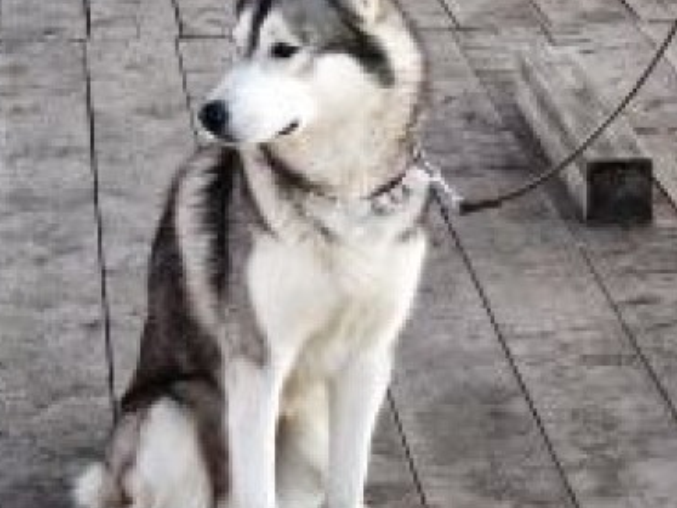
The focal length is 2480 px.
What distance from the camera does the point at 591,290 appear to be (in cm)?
495

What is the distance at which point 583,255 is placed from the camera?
16.9 feet

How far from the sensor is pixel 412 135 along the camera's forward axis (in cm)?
359

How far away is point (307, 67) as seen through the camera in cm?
344

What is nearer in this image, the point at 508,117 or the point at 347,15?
the point at 347,15

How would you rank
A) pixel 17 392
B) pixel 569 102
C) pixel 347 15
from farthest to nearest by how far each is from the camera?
1. pixel 569 102
2. pixel 17 392
3. pixel 347 15

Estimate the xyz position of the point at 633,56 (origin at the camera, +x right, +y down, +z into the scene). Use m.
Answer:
(0.76, -0.51, 6.45)

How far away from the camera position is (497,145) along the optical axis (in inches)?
230

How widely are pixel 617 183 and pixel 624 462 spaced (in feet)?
3.91

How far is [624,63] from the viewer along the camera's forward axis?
6.36 m

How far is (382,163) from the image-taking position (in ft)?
11.7

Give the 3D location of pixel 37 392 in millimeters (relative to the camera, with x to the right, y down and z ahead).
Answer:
(-542, 249, 4460)

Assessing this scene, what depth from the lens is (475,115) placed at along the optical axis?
6.04 m

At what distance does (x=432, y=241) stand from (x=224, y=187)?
159 centimetres

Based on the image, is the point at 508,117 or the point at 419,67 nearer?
the point at 419,67

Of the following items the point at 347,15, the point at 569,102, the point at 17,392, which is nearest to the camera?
the point at 347,15

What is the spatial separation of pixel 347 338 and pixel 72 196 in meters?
1.99

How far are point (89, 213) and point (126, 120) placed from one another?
669 mm

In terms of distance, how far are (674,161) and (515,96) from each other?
50 centimetres

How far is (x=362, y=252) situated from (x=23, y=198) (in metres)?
2.10

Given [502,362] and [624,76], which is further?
[624,76]

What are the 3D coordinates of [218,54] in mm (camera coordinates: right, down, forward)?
(-316, -526, 6540)

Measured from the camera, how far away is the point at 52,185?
560cm
